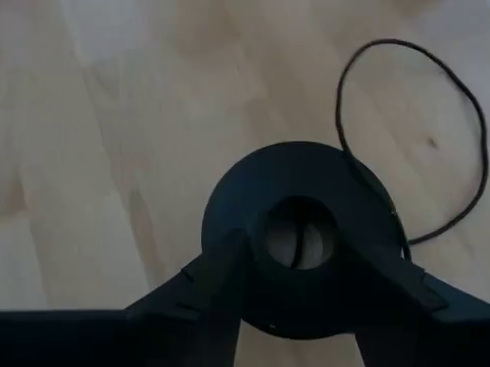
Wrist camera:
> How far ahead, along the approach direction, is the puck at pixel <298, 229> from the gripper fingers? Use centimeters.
3.0 centimeters
